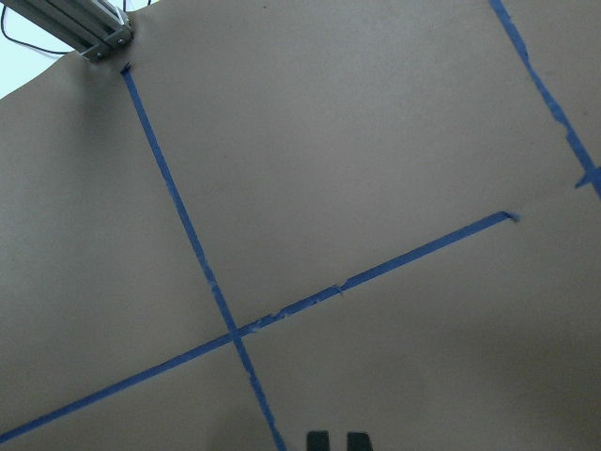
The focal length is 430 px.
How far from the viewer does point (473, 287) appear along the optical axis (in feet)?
1.397

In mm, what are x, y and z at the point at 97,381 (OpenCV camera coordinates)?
(-241, 186, 511)

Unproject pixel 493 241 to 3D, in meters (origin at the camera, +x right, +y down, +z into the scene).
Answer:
(0.187, 0.017, 0.424)

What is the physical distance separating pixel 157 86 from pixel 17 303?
32.1 cm

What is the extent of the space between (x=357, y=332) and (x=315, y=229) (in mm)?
115

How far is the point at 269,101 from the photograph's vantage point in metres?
0.484

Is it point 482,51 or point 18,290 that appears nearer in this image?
point 482,51

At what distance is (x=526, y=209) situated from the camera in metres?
0.419

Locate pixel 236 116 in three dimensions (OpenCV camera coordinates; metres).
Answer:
(-0.074, -0.121, 0.491)

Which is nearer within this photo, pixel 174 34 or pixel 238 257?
pixel 238 257

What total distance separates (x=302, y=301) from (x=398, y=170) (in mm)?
170

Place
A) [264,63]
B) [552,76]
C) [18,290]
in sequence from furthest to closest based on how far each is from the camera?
[18,290] > [264,63] > [552,76]

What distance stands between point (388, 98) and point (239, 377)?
338mm

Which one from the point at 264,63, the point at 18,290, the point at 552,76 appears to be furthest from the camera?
the point at 18,290

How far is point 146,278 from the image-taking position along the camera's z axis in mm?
505

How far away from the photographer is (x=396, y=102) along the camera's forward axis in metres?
0.453

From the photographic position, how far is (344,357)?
45.0 cm

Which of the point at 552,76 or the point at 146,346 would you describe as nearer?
the point at 552,76

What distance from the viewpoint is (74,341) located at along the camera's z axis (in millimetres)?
520

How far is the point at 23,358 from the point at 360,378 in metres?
0.413

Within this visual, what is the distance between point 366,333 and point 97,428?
337 mm

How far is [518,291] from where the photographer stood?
417 millimetres

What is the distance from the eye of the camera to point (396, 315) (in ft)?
1.445
